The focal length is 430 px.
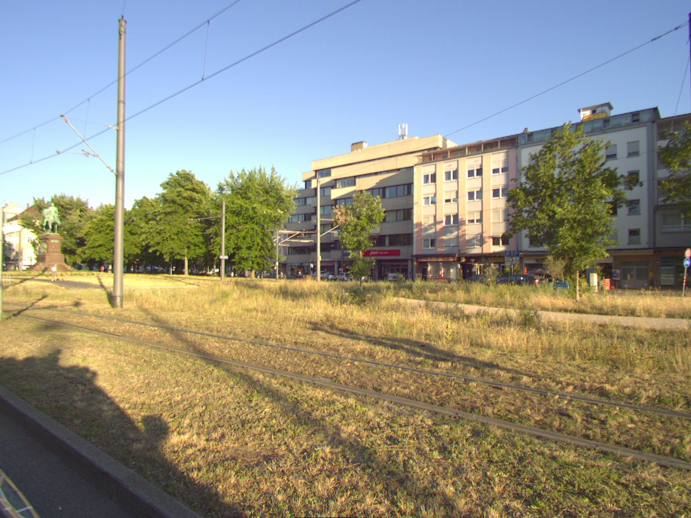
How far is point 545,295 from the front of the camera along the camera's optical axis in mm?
18945

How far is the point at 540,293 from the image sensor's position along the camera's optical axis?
20.3 meters

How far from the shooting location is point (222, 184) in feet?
208

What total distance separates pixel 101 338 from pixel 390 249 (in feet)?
205

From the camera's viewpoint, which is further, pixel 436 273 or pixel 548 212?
pixel 436 273

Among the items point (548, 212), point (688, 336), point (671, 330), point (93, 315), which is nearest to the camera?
point (688, 336)

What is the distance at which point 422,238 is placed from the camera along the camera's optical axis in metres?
60.8

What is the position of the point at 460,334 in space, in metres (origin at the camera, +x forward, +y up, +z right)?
(9.99, -1.69, 2.64)

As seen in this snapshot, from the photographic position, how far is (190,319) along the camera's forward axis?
13.3m

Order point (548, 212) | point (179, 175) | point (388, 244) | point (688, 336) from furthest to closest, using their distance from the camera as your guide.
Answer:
1. point (388, 244)
2. point (179, 175)
3. point (548, 212)
4. point (688, 336)

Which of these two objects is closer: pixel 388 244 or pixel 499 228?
pixel 499 228

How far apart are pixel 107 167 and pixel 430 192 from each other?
4884 cm

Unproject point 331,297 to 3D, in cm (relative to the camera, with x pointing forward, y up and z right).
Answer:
(1947, -168, -62)

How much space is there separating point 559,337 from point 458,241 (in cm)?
4916

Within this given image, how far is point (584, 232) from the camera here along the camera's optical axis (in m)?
17.1

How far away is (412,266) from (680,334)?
6480 cm

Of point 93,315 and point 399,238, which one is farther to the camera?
point 399,238

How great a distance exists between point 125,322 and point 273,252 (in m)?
50.0

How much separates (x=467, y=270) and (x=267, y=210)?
2905 cm

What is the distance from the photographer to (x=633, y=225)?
4526cm

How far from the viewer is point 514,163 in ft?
174

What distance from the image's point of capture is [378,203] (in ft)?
55.5

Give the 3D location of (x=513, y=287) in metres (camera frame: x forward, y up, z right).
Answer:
(22.92, -1.46, 8.79)
